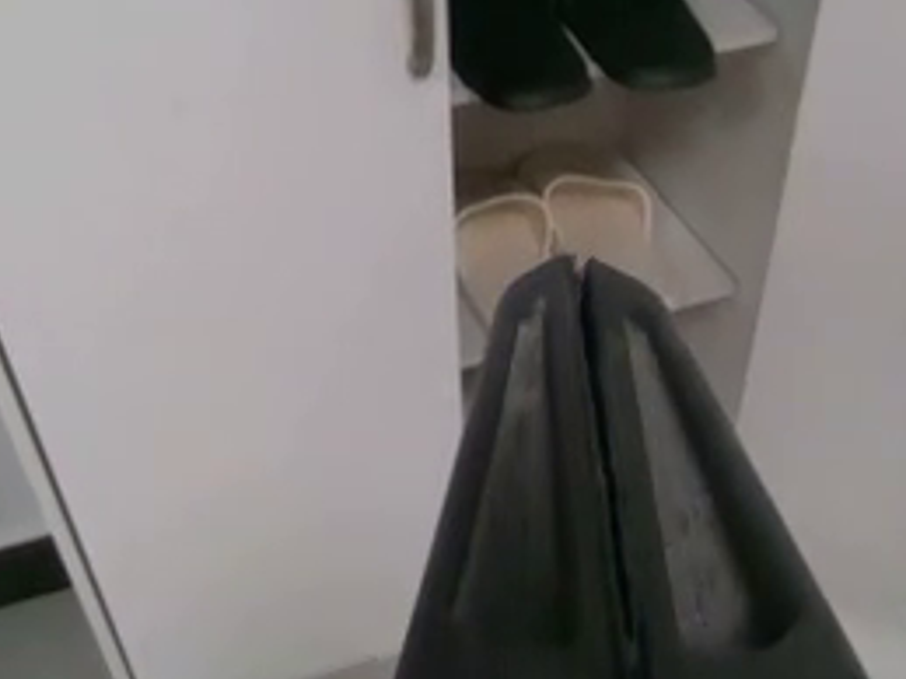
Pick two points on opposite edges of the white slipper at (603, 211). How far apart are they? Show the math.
Real size ~ 11.3 cm
Edge pixels: (518, 172), (651, 234)
Size in the image = sqrt((651 - 518)**2 + (234 - 172)**2) = 147 px
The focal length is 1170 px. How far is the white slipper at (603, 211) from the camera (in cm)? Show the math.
Distance = focal length * real size / size in the image = 1170 * 11.3 / 147 = 89.9 cm
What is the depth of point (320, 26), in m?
0.512
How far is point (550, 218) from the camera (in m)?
0.835
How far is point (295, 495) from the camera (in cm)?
70.2
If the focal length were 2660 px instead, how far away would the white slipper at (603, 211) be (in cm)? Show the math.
Distance = focal length * real size / size in the image = 2660 * 11.3 / 147 = 204.5 cm
